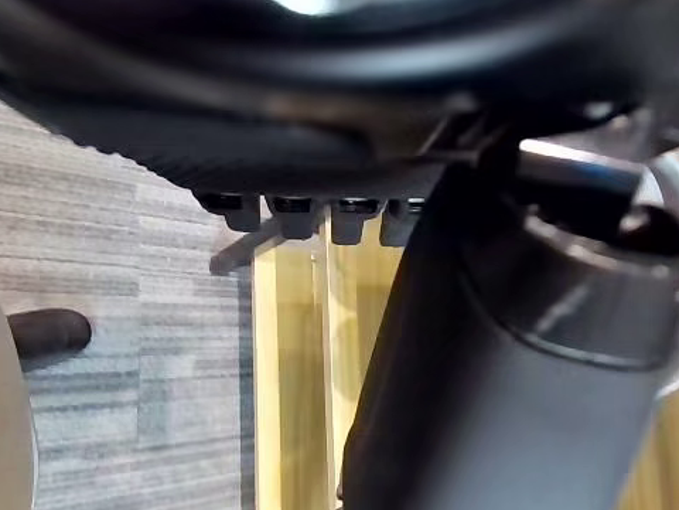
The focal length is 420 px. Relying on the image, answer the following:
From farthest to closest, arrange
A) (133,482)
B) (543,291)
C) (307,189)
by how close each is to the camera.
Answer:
(133,482)
(307,189)
(543,291)

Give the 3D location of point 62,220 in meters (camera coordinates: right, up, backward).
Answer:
(-0.334, 0.041, -0.502)

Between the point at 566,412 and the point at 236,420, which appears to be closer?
the point at 566,412

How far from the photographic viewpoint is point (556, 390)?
0.135 ft

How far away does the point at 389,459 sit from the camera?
2.05 inches

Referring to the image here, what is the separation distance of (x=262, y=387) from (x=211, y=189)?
47.0cm

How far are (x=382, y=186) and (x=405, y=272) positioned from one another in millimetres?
17

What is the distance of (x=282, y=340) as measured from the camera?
51.5 cm

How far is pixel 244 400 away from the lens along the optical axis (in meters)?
0.582

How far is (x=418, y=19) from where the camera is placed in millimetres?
42

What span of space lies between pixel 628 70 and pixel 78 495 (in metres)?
0.611

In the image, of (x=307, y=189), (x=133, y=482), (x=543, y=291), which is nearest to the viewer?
(x=543, y=291)

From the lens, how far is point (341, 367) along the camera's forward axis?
1.179ft

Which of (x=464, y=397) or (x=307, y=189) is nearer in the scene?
(x=464, y=397)

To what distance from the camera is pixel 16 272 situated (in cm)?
46.8

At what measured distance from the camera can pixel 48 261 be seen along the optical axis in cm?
48.7

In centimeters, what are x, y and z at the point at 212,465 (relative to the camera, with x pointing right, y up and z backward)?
(-17.3, -28.6, -54.3)

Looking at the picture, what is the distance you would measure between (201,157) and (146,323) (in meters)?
0.531

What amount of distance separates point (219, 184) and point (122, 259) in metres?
0.522

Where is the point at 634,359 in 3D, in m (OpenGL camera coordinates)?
(0.029, -0.010, -0.041)

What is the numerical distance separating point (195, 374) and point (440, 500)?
1.843 feet

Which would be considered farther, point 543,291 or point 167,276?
point 167,276

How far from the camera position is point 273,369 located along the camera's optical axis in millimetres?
510
